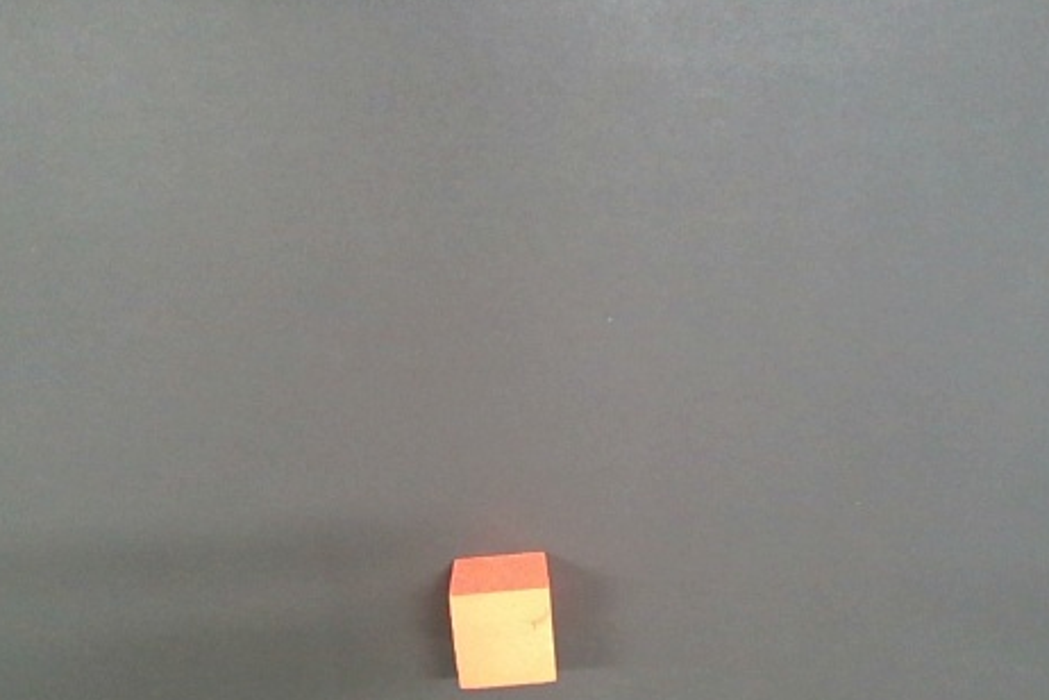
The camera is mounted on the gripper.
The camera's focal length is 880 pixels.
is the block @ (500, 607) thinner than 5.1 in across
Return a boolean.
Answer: true
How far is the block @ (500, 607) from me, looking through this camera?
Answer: ~525 mm
